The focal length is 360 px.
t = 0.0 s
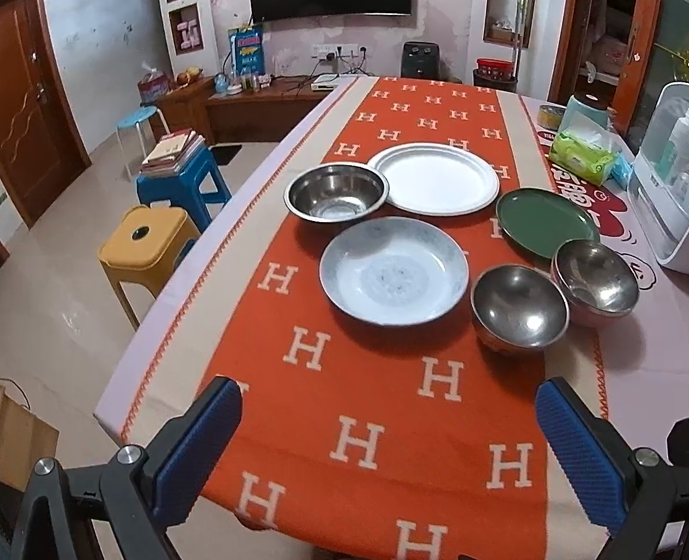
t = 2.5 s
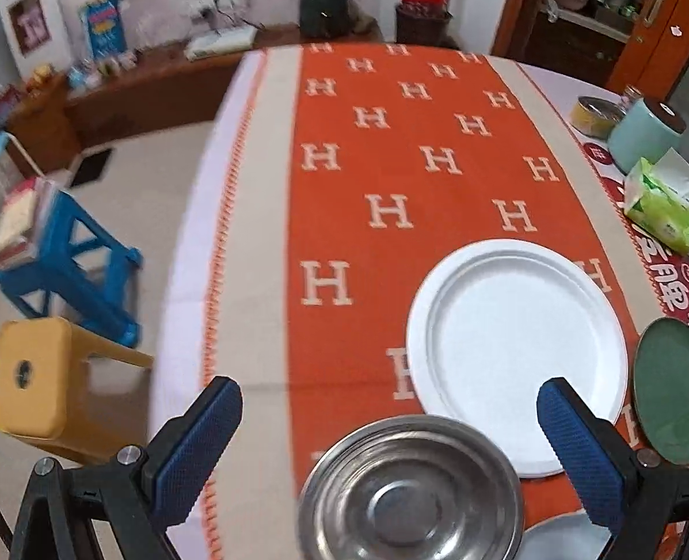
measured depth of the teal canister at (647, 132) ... 0.364 m
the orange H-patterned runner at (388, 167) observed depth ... 0.423 m
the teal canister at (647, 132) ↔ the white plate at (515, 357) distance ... 0.439 m
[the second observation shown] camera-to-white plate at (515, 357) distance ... 0.300 m
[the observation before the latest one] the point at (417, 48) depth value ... 1.724 m
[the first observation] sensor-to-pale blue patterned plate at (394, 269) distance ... 0.444 m
